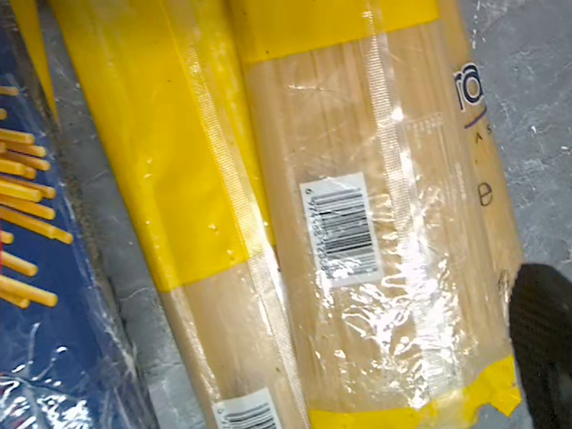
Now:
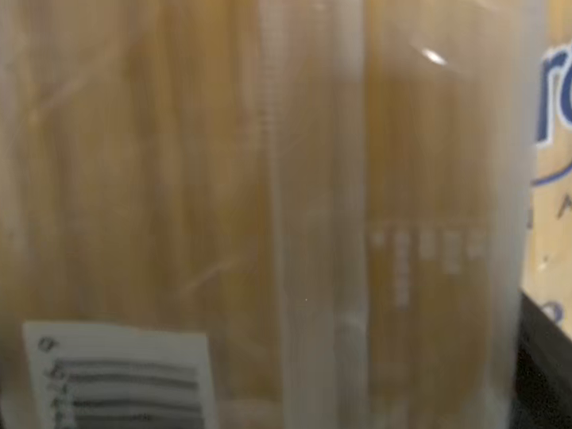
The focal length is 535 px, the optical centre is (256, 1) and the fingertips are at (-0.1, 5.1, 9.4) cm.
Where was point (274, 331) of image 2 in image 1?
[383, 166]
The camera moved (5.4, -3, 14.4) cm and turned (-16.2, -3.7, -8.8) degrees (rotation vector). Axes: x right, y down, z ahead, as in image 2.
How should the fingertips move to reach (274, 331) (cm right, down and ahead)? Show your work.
In image 1: (383, 166)
Lens distortion: small
Corrected for the turn = (383, 166) rotated by (16.2, 3.7, 8.8) degrees = (398, 31)
Parallax in y = 31 − 331 = -300 px
Pixels from centre = 31 − 1 = 30 px
Depth = (focal length × move down − pixels from centre × move ahead) ÷ parallax = (535 × (-3) − 30 × 14.4) ÷ (-300) = (-1605 − 432) ÷ (-300) = -2037 ÷ (-300) = 6.8 cm
Right of the camera ≈ 0.2 cm
Down from the camera ≈ 3.9 cm
Offset = (right, down, depth) − fingertips = (0.2, 3.9, 6.8) − (-0.1, 5.1, 9.4) = (0.3, -1.2, -2.6) cm
Is that point where the fingertips would close? no
